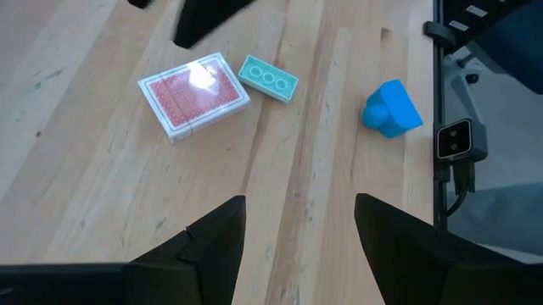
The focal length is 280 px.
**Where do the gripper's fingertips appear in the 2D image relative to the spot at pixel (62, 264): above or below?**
above

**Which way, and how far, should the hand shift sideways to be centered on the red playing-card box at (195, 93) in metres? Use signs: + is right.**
-0.089

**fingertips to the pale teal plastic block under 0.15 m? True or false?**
false

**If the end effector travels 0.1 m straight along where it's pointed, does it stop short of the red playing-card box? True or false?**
true

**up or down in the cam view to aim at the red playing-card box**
up

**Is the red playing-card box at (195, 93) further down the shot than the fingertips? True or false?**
false

